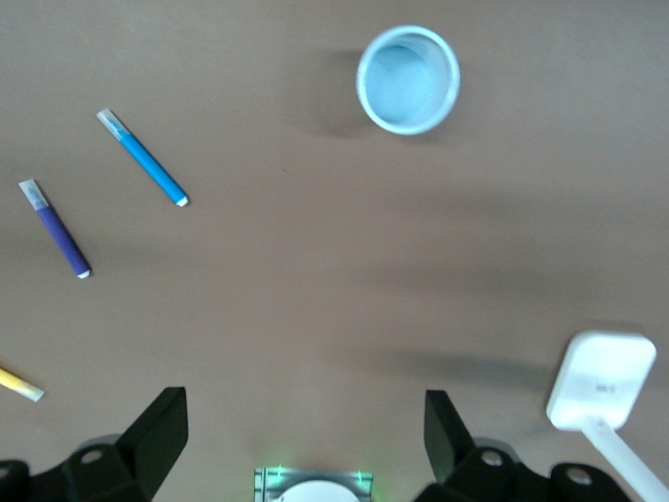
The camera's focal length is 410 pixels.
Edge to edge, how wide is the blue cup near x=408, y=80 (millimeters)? My estimate is 95 millimeters.
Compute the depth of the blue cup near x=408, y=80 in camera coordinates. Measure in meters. I'd say 0.445 meters.
